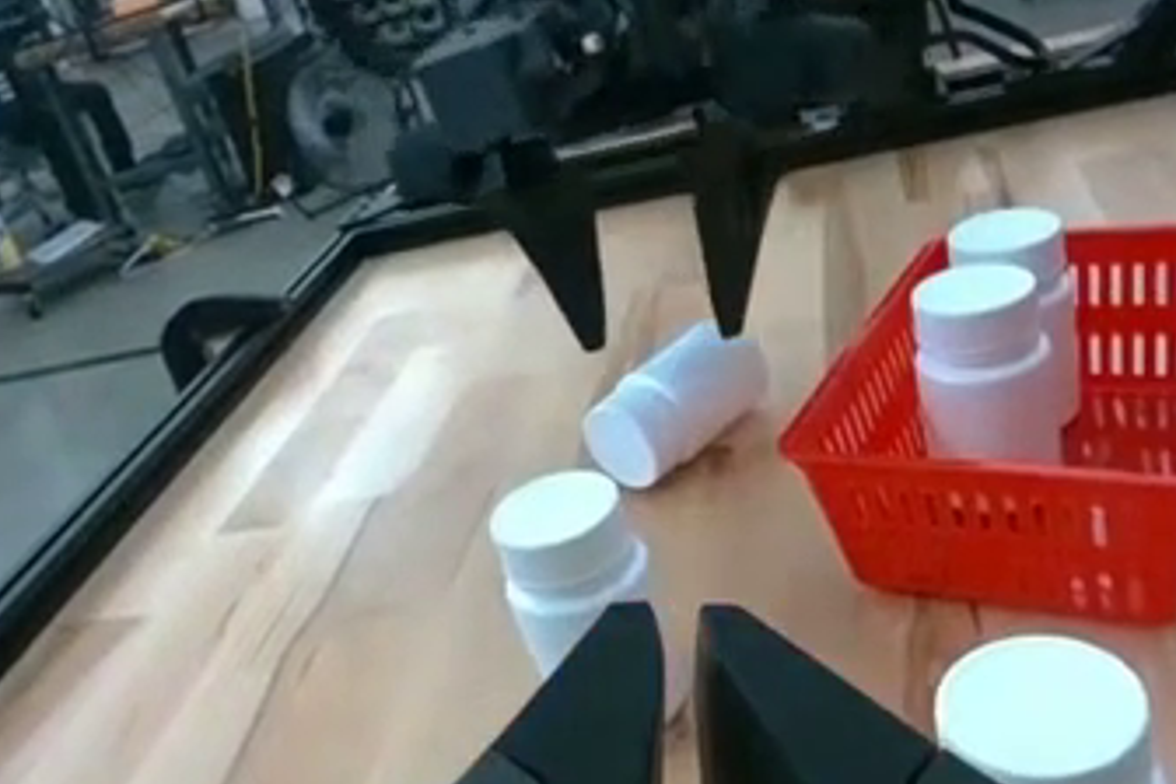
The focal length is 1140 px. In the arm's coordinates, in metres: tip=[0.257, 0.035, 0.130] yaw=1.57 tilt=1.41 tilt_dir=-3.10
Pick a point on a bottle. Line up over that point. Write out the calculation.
Bottle: pixel (1041, 701)
Going straight down, the gripper lands: below the image
Offset right in the image ≈ 0.051 m
Offset up in the image ≈ 0.062 m
Image right, in the arm's axes = (cos(yaw), sin(yaw)) = (cos(1.57), sin(1.57)) = (0.001, 1.000)
Image up, in the arm's axes = (-sin(yaw), cos(yaw)) = (-1.000, 0.001)
Move = offset right × image right + offset up × image up = 0.051 × (0.001, 1.000) + 0.062 × (-1.000, 0.001) = (-0.062, 0.051) m
Target = tip + move = (0.257, 0.035) + (-0.062, 0.051) = (0.195, 0.086) m
Length of the move = √((-0.062)² + 0.051²) = 0.080 m
Lined up to begin with (within 0.02 m)? 0.080 ≥ 0.02, so no
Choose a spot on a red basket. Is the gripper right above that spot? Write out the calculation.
Red basket: pixel (1041, 537)
Going straight down, the gripper lands: below the image
Offset right in the image ≈ 0.085 m
Offset up in the image ≈ 0.167 m
Image right, in the arm's axes = (cos(yaw), sin(yaw)) = (cos(1.57), sin(1.57)) = (0.001, 1.000)
Image up, in the arm's axes = (-sin(yaw), cos(yaw)) = (-1.000, 0.001)
Move = offset right × image right + offset up × image up = 0.085 × (0.001, 1.000) + 0.167 × (-1.000, 0.001) = (-0.167, 0.085) m
Target = tip + move = (0.257, 0.035) + (-0.167, 0.085) = (0.090, 0.120) m
Length of the move = √((-0.167)² + 0.085²) = 0.187 m
Lined up (within 0.02 m)? 0.187 ≥ 0.02, so no
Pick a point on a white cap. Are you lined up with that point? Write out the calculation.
White cap: pixel (978, 299)
Going straight down, the gripper lands: below the image
Offset right in the image ≈ 0.091 m
Offset up in the image ≈ 0.226 m
Image right, in the arm's axes = (cos(yaw), sin(yaw)) = (cos(1.57), sin(1.57)) = (0.001, 1.000)
Image up, in the arm's axes = (-sin(yaw), cos(yaw)) = (-1.000, 0.001)
Move = offset right × image right + offset up × image up = 0.091 × (0.001, 1.000) + 0.226 × (-1.000, 0.001) = (-0.226, 0.091) m
Target = tip + move = (0.257, 0.035) + (-0.226, 0.091) = (0.031, 0.126) m
Length of the move = √((-0.226)² + 0.091²) = 0.244 m
Lined up (within 0.02 m)? 0.244 ≥ 0.02, so no
